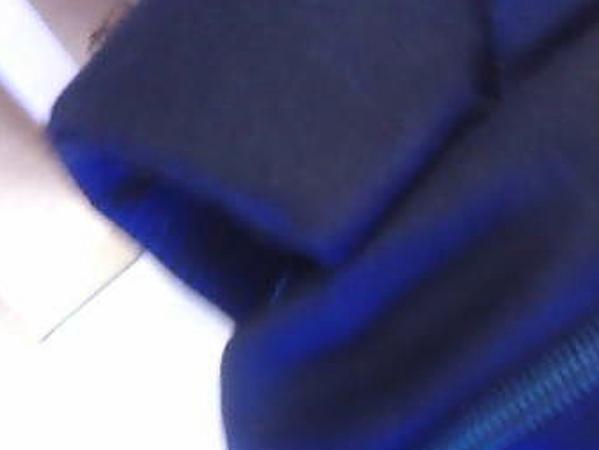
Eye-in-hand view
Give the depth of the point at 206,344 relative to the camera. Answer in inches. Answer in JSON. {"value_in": 10.3}
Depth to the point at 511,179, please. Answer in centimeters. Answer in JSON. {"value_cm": 14.0}
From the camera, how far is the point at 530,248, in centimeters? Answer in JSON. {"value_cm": 13.9}
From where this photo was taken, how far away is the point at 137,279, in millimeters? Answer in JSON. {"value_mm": 289}
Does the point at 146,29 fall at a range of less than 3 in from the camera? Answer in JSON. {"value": false}
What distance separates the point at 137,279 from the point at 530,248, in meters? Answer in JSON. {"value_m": 0.179}
